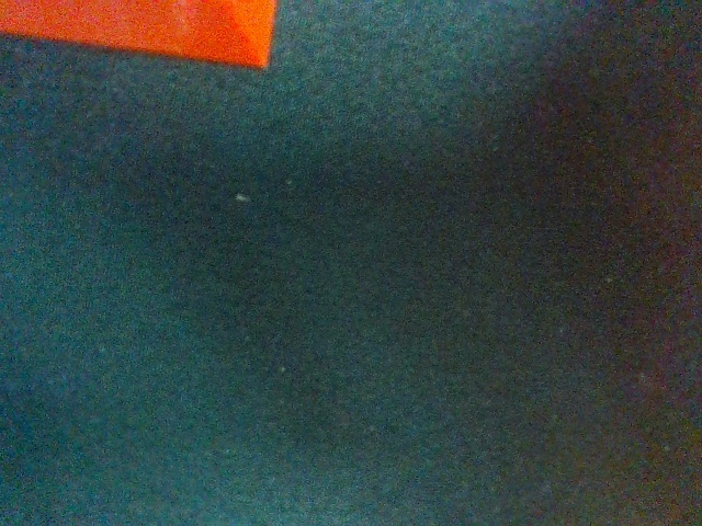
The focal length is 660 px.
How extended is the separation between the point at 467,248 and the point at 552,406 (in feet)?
0.09

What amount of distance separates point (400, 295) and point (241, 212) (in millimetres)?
28

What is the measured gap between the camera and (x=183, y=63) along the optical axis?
10.5 centimetres

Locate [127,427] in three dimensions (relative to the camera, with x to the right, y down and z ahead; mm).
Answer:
(-35, 26, 106)

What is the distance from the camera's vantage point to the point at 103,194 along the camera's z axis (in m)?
0.11

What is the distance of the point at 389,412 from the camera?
0.10m

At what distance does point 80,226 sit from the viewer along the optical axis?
4.17 inches

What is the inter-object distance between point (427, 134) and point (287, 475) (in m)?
0.06

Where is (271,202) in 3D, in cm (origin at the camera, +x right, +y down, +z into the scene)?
(-1.3, -1.0, 10.5)

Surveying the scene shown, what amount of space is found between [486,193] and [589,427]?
40 millimetres

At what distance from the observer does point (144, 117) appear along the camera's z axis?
0.11 m

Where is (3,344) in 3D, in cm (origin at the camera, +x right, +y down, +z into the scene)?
(-5.5, 1.3, 10.6)

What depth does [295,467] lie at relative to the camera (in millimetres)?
105

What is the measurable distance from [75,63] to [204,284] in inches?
1.58

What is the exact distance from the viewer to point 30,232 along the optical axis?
0.348 ft

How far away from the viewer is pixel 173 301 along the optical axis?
0.11 m

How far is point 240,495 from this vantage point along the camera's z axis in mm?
105
